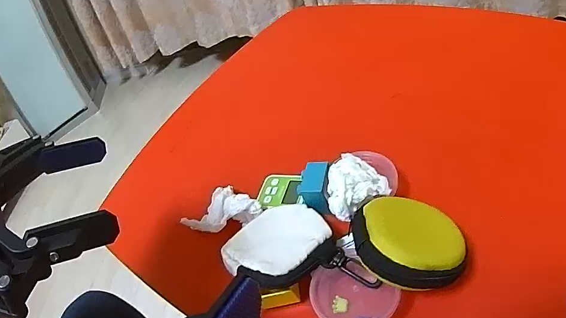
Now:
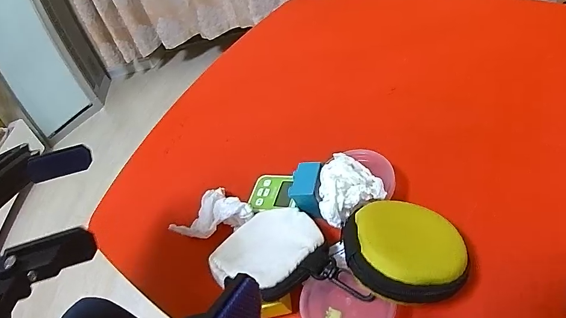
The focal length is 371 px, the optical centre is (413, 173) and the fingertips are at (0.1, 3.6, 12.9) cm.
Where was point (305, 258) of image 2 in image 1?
[315, 249]
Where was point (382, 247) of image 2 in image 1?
[389, 236]
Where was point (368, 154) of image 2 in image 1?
[373, 155]
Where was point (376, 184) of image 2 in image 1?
[381, 182]
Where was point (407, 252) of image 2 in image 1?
[413, 240]
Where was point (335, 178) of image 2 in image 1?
[343, 175]
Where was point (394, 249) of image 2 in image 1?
[400, 238]
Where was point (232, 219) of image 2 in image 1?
[242, 215]
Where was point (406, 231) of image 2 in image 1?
[411, 222]
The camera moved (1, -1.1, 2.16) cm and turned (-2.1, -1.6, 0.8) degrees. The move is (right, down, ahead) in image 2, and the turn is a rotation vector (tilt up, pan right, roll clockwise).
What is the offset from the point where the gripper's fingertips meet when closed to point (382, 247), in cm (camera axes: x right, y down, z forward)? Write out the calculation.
Match in image 1: (389, 236)
Lens distortion: small
With the camera's turn undone = (389, 236) rotated by (2.1, 1.6, -0.8) degrees = (400, 222)
Disparity in y = 222 - 247 = -25 px
Pixels from centre = 222 - 173 = 49 px
Depth = (focal length * move down - pixels from centre * move ahead) / disparity = (371 * (-1.1) - 49 * 2.16) / (-25) = (-408.1 - 105.84) / (-25) = -513.94 / (-25) = 20.6 cm
Right of the camera = (x - centre x) * depth / focal length = (382 - 413) * 20.6 / 371 = -1.7 cm
Down from the camera = (y - centre y) * depth / focal length = (247 - 173) * 20.6 / 371 = 4.1 cm
Offset = (right, down, depth) - fingertips = (-1.7, 4.1, 20.6) - (0.1, 3.6, 12.9) = (-1.8, 0.5, 7.7) cm
Between the fingers? no
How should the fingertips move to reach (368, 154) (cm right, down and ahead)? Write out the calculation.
Match in image 1: (373, 155)
Lens distortion: small
With the camera's turn undone = (373, 155) rotated by (2.1, 1.6, -0.8) degrees = (383, 142)
Disparity in x = 383 - 368 = 15 px
Pixels from centre = 383 - 413 = -30 px
Depth = (focal length * move right - pixels from centre * move ahead) / disparity = (371 * 1 - (-30) * 2.16) / 15 = (371 - (-64.8)) / 15 = 435.8 / 15 = 29.1 cm
Right of the camera = (x - centre x) * depth / focal length = (368 - 413) * 29.1 / 371 = -3.5 cm
Down from the camera = (y - centre y) * depth / focal length = (154 - 173) * 29.1 / 371 = -1.5 cm
Offset = (right, down, depth) - fingertips = (-3.5, -1.5, 29.1) - (0.1, 3.6, 12.9) = (-3.6, -5.1, 16.2) cm
Between the fingers? no
